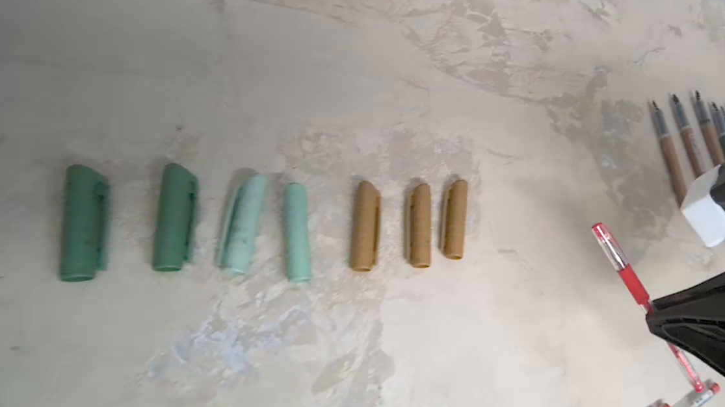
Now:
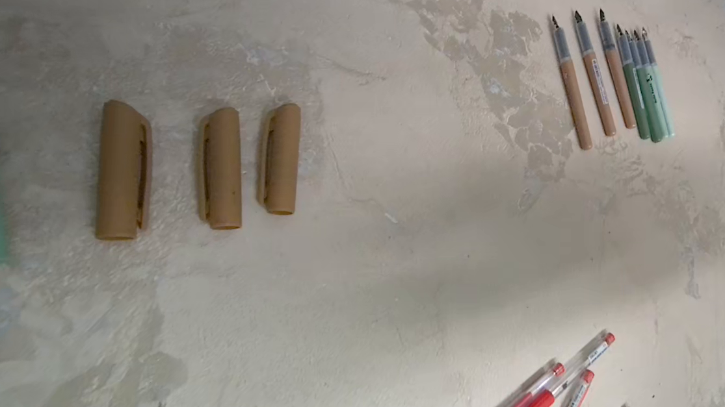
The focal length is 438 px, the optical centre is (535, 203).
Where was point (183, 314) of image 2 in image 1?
[394, 325]
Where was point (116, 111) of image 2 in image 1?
[364, 187]
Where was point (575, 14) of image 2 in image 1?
[672, 97]
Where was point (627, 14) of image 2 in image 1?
[721, 92]
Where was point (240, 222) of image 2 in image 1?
[429, 263]
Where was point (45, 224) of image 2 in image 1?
[325, 259]
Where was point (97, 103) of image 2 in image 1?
[354, 183]
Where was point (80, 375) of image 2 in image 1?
[338, 359]
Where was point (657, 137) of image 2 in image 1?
out of view
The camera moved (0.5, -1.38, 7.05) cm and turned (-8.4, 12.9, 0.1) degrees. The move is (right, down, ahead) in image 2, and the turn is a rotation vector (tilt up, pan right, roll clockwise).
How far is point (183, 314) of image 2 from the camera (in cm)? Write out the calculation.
Same point in image 1: (394, 325)
Lens distortion: small
Without the rotation = (394, 325) rotated by (8.4, -12.9, -0.1) degrees = (281, 267)
Shift in x = 281 - 183 = 98 px
Pixels from centre = 281 - 535 = -254 px
Depth = (focal length * move right - pixels from centre * move ahead) / shift = (438 * 0.5 - (-254) * 7.05) / 98 = (219 - (-1790.7)) / 98 = 2009.7 / 98 = 20.5 cm
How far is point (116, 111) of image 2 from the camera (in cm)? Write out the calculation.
Same point in image 1: (364, 187)
Lens distortion: small
Without the rotation = (364, 187) rotated by (8.4, -12.9, -0.1) degrees = (232, 116)
Shift in x = 232 - 116 = 116 px
Pixels from centre = 232 - 535 = -303 px
Depth = (focal length * move right - pixels from centre * move ahead) / shift = (438 * 0.5 - (-303) * 7.05) / 116 = (219 - (-2136.15)) / 116 = 2355.15 / 116 = 20.3 cm
